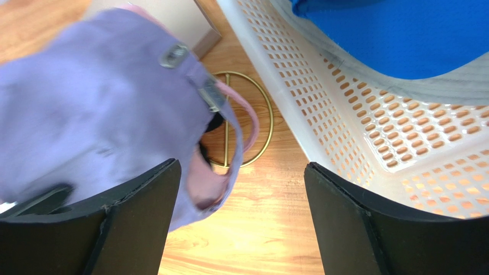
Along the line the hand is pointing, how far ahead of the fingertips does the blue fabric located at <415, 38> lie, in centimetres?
11.3 centimetres.
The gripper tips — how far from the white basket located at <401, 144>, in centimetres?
22.0 centimetres.
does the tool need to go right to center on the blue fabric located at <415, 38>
Yep.
